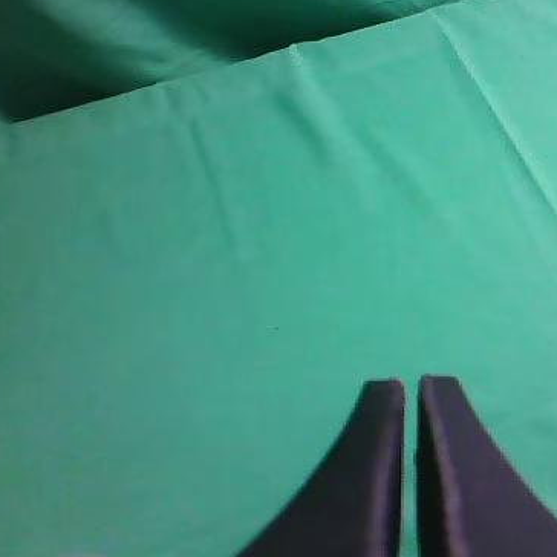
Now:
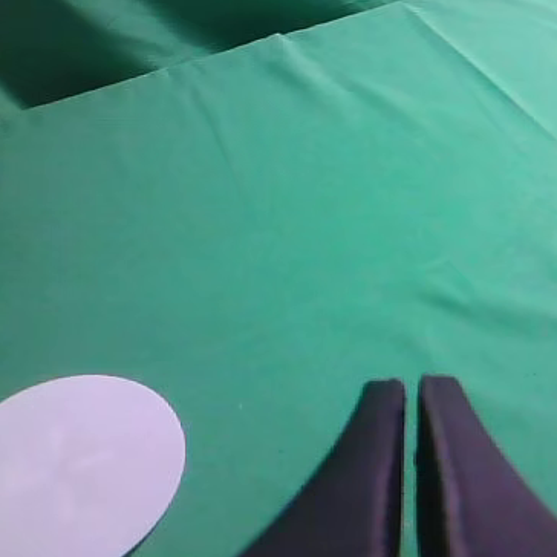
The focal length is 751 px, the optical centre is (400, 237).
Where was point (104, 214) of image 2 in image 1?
[96, 307]
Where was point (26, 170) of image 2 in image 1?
[9, 225]
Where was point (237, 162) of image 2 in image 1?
[242, 248]
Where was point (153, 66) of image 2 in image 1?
[151, 77]
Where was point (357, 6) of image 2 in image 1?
[384, 9]
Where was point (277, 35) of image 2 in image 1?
[292, 49]
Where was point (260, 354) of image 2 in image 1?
hidden
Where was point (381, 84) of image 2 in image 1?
[404, 148]
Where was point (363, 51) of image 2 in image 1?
[386, 90]
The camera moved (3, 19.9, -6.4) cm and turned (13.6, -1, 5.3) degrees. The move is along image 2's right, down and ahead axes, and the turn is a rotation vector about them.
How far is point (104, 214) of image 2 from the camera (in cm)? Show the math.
Same point in image 1: (96, 307)
Lens distortion: small
With the camera's turn undone = (96, 307) rotated by (-13.6, 1, -5.3) degrees = (111, 522)
Disparity in y = 522 - 214 = 308 px
Pixels from centre = 522 - 237 = 285 px
Depth = (focal length × move down - pixels from centre × move ahead) / disparity = (751 × 19.9 - 285 × (-6.4)) / 308 = (14944.9 - (-1824)) / 308 = 16768.9 / 308 = 54.4 cm
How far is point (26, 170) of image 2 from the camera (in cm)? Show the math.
Same point in image 1: (9, 225)
Lens distortion: small
With the camera's turn undone = (9, 225) rotated by (-13.6, 1, -5.3) degrees = (23, 442)
Disparity in y = 442 - 170 = 272 px
Pixels from centre = 442 - 237 = 205 px
Depth = (focal length × move down - pixels from centre × move ahead) / disparity = (751 × 19.9 - 205 × (-6.4)) / 272 = (14944.9 - (-1312)) / 272 = 16256.9 / 272 = 59.8 cm
